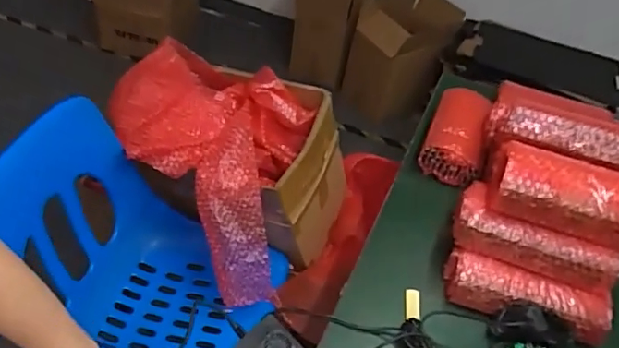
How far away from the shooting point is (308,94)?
3.527 ft

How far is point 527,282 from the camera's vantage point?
29.39 inches

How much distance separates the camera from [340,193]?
1253 millimetres

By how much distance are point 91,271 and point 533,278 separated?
80.1 centimetres

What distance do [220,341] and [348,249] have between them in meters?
0.336

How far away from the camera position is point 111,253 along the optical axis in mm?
1085

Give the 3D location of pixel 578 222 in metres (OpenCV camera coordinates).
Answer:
(0.347, 0.063, 0.710)

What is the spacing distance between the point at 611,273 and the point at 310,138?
1.738 ft

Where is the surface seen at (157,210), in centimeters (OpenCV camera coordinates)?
(-32.8, 7.7, 112.1)

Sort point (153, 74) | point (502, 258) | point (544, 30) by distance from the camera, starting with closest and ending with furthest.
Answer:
point (502, 258)
point (153, 74)
point (544, 30)

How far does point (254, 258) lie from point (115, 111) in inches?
17.44

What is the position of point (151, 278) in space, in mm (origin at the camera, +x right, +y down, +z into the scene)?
(-338, 222, 1107)

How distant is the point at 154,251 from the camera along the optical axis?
111.7cm

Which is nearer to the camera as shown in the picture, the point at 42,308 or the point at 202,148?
the point at 42,308

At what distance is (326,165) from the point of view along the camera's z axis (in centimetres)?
109.2

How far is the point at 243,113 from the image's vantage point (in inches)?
41.74

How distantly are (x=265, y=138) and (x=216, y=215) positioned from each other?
0.700 ft

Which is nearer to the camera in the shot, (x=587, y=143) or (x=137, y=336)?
(x=587, y=143)

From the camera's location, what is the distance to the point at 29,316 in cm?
49.1

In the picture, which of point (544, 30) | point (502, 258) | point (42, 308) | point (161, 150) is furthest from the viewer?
point (544, 30)

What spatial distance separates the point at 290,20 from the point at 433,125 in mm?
1966

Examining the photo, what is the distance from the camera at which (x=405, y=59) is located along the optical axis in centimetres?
210.9

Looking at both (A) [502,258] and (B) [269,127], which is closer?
(A) [502,258]
